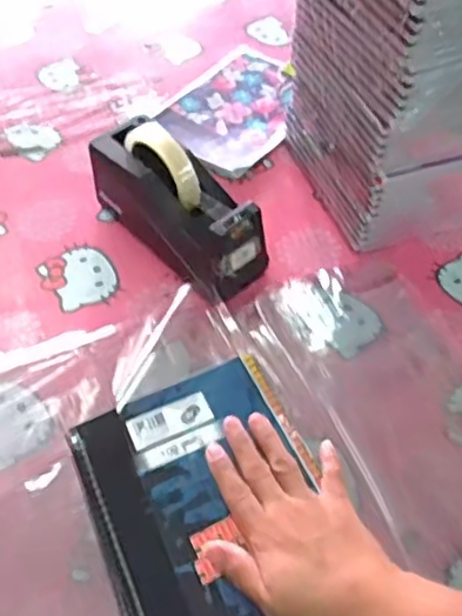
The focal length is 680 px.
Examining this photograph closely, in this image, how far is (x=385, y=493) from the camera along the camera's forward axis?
0.563m

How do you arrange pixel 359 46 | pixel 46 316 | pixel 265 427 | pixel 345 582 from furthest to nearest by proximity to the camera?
pixel 46 316, pixel 359 46, pixel 265 427, pixel 345 582

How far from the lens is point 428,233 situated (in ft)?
2.353

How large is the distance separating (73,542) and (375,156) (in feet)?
1.347

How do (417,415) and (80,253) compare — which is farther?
(80,253)

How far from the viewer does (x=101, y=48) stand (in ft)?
3.078

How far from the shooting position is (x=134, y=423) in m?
0.531

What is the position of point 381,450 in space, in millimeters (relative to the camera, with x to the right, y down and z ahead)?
(121, 113, 582)

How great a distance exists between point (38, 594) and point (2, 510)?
70 mm

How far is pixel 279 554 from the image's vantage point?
449mm

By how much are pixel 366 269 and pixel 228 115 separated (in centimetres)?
29.0

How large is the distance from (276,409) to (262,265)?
0.608ft

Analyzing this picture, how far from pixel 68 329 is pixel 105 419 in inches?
5.99

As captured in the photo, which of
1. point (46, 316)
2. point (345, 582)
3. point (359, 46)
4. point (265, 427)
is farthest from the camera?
point (46, 316)

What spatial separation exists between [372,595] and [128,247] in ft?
1.349

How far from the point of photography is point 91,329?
65.4 centimetres

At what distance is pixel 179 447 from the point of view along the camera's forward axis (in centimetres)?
52.2

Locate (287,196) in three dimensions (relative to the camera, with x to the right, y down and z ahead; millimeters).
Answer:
(64, -127, 767)

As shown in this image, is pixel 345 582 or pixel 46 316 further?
pixel 46 316

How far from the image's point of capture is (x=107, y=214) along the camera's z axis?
0.735 meters

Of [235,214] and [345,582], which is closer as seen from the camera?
[345,582]

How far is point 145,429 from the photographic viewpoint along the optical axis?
529 millimetres

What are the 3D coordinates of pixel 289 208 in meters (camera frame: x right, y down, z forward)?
(0.065, -0.112, 0.754)
